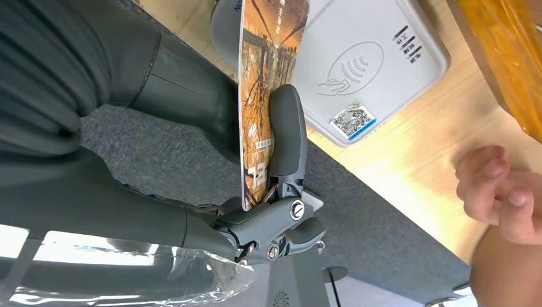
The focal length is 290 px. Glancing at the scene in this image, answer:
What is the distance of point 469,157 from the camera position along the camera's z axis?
10.70 inches

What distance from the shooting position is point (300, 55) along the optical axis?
15.8 cm

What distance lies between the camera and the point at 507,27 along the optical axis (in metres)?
0.13

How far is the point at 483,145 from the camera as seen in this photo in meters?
0.27

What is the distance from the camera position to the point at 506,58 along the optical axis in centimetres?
15.1

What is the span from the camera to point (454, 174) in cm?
29.5

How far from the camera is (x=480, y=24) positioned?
5.79 inches

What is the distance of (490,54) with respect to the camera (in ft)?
0.53

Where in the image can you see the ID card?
(259, 109)
